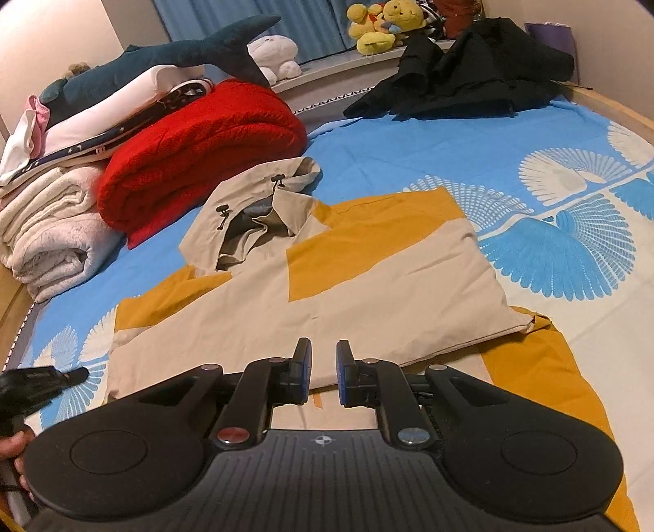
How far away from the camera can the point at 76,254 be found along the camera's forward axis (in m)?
0.692

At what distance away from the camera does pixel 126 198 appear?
651mm

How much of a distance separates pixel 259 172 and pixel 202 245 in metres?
0.220

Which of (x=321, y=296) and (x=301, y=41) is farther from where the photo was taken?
(x=301, y=41)

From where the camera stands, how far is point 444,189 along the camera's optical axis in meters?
0.428

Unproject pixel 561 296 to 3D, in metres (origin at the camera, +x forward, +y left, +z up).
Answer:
(0.263, -0.261, -0.024)

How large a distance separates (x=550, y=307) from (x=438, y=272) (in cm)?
13.7

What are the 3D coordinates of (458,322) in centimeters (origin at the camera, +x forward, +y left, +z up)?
(24.8, -11.7, -4.1)

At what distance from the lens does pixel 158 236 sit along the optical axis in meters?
0.722

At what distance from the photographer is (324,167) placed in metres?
0.640

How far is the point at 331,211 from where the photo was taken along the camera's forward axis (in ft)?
1.556

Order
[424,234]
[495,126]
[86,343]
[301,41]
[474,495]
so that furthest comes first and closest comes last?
[301,41]
[495,126]
[86,343]
[424,234]
[474,495]

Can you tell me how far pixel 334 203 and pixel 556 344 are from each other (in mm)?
417

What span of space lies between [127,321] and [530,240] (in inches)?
24.39

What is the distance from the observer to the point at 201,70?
74.0 centimetres

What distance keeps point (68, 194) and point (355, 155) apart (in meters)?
0.829

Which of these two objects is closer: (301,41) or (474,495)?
(474,495)

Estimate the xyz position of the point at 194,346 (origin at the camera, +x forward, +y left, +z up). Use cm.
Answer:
(36.1, 16.6, -9.2)

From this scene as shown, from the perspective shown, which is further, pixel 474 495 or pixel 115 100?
pixel 115 100

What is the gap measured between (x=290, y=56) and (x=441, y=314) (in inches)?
47.29

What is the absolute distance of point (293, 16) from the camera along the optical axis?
4.171 feet

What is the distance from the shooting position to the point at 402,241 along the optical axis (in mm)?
361

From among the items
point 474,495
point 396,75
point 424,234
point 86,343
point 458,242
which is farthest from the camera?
point 396,75
